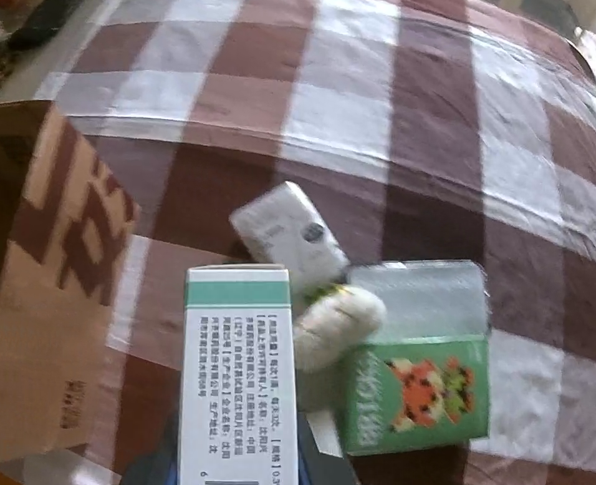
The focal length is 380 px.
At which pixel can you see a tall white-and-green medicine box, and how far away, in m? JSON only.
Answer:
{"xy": [237, 421], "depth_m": 0.088}

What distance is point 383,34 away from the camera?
43.8 centimetres

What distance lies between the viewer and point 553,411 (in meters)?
0.28

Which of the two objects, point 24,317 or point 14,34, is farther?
point 14,34

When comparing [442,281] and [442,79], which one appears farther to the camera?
[442,79]

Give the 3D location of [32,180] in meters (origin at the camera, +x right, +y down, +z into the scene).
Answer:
(-0.153, -0.045, 0.186)

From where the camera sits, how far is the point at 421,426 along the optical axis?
245 mm

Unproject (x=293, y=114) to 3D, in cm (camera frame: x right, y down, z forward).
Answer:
(-0.1, -13.4, 38.7)

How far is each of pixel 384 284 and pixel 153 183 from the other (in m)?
0.24

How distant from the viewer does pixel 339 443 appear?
0.25 meters

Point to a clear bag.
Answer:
(424, 296)

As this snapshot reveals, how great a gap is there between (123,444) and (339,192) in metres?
0.30

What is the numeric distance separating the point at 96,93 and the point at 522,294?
524 mm

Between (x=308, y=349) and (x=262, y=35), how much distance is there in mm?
385

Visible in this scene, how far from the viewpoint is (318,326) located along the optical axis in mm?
260

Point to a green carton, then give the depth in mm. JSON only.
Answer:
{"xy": [418, 396], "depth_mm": 251}

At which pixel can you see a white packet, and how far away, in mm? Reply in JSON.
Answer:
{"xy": [287, 234], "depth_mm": 298}

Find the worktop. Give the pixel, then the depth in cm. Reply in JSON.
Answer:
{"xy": [431, 97], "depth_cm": 39.9}

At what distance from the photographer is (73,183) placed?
23.5cm

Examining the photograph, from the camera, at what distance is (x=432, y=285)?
0.31 m

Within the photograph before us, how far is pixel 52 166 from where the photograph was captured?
0.21m

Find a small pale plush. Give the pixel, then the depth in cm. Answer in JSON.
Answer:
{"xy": [337, 328], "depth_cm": 26.0}
